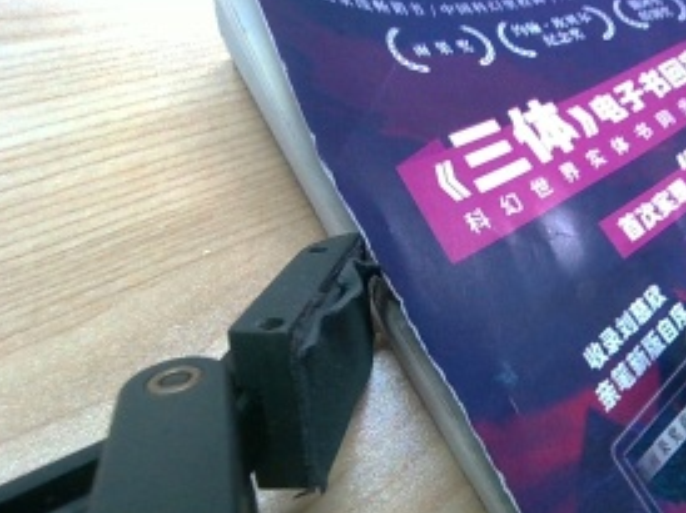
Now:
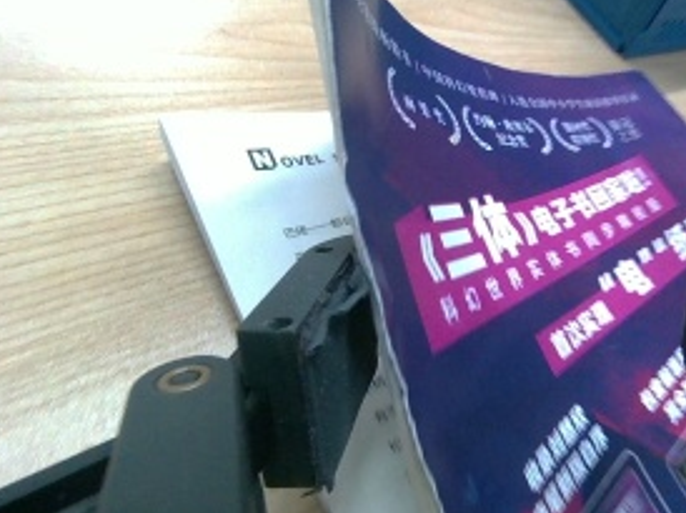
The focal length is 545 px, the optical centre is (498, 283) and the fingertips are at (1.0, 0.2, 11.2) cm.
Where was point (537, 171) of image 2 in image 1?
[596, 60]
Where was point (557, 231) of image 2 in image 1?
[623, 116]
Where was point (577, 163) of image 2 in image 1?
[646, 42]
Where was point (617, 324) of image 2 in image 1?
out of view
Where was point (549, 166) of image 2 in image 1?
[611, 51]
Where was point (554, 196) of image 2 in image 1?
[618, 81]
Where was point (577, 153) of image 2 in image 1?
[646, 31]
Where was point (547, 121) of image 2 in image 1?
[608, 4]
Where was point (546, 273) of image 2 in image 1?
[610, 160]
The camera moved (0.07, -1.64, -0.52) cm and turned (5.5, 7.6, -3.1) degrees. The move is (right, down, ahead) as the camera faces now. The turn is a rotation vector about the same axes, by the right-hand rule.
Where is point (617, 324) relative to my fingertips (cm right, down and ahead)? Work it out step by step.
Match in image 1: out of view, so can't triangulate
Estimated depth ≈ 14.8 cm
Right of the camera = (x - centre x) * depth / focal length = (617 - 498) * 14.8 / 545 = 3.2 cm
Down from the camera = (y - centre y) * depth / focal length = (324 - 283) * 14.8 / 545 = 1.1 cm
From the fingertips = (right, down, depth) - fingertips = (3.2, 1.1, 14.8) - (1.0, 0.2, 11.2) = (2.2, 0.9, 3.6) cm
Between the fingers? no
